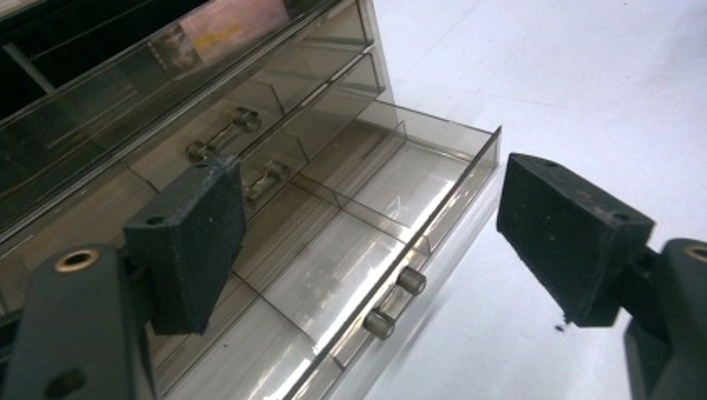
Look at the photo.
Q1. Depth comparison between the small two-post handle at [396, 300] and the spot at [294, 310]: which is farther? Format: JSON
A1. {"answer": "spot at [294, 310]"}

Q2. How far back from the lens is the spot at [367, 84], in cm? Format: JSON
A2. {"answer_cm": 22.9}

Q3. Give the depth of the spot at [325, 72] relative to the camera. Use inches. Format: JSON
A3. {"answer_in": 7.9}

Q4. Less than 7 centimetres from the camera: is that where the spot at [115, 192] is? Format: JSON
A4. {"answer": false}

